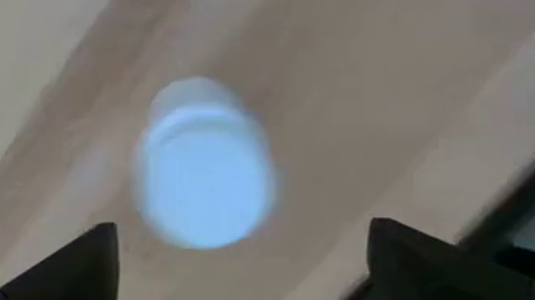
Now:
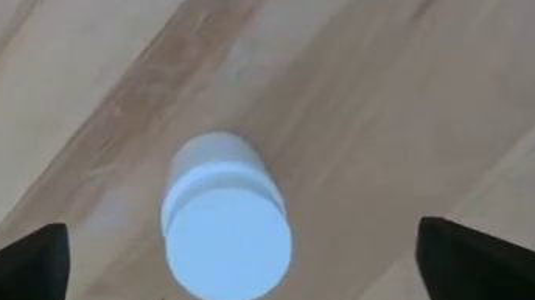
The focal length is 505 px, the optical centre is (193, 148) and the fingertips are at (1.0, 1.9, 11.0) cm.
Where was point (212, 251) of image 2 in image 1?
[191, 194]
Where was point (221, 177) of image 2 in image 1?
[196, 120]
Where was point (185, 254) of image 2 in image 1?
[169, 198]
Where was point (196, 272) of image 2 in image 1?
[177, 216]
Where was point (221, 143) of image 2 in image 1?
[195, 88]
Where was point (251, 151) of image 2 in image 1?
[227, 94]
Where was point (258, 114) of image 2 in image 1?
[234, 54]
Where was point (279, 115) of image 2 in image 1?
[255, 56]
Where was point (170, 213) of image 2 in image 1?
[148, 161]
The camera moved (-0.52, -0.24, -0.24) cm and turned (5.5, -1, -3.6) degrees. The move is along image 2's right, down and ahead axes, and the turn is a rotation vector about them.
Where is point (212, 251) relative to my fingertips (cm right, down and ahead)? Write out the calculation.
In image 1: (191, 194)
Lens distortion: small
With the camera's turn undone = (191, 194) rotated by (-5.5, 1, 3.6) degrees = (195, 243)
Parallax in x = 195 - 212 = -17 px
Pixels from centre = 195 - 193 = 2 px
Depth = (focal length * move right - pixels from centre * move ahead) / parallax = (505 * (-0.52) - 2 * (-0.24)) / (-17) = (-262.6 - (-0.48)) / (-17) = -262.12 / (-17) = 15.4 cm
Right of the camera = (x - centre x) * depth / focal length = (212 - 193) * 15.4 / 505 = 0.6 cm
Down from the camera = (y - centre y) * depth / focal length = (251 - 148) * 15.4 / 505 = 3.1 cm
Offset = (right, down, depth) - fingertips = (0.6, 3.1, 15.4) - (1.0, 1.9, 11.0) = (-0.4, 1.2, 4.4) cm
Between the fingers? no
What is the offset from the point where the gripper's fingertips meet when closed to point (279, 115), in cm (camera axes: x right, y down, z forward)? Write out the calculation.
In image 1: (255, 56)
Lens distortion: small
With the camera's turn undone = (255, 56) rotated by (-5.5, 1, 3.6) degrees = (267, 109)
Parallax in x = 267 - 279 = -12 px
Pixels from centre = 267 - 193 = 74 px
Depth = (focal length * move right - pixels from centre * move ahead) / parallax = (505 * (-0.52) - 74 * (-0.24)) / (-12) = (-262.6 - (-17.76)) / (-12) = -244.84 / (-12) = 20.4 cm
Right of the camera = (x - centre x) * depth / focal length = (279 - 193) * 20.4 / 505 = 3.5 cm
Down from the camera = (y - centre y) * depth / focal length = (115 - 148) * 20.4 / 505 = -1.3 cm
Offset = (right, down, depth) - fingertips = (3.5, -1.3, 20.4) - (1.0, 1.9, 11.0) = (2.5, -3.2, 9.4) cm
Between the fingers? no
